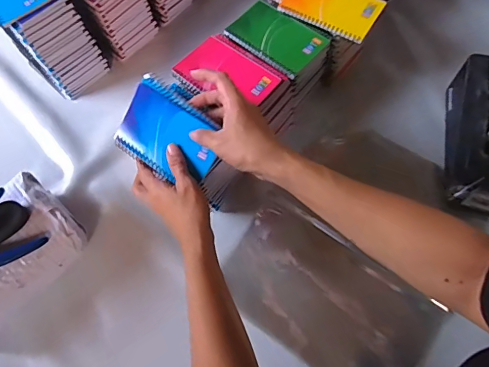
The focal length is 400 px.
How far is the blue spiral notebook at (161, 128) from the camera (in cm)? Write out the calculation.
Edges: (132, 97), (220, 162)
Physical size ≈ 13.0 cm
Apparent size = √((220 − 132)² + (162 − 97)²) = 109 px
Depth = focal length × physical size ÷ apparent size = 400 × 13.0 ÷ 109 = 47.7 cm
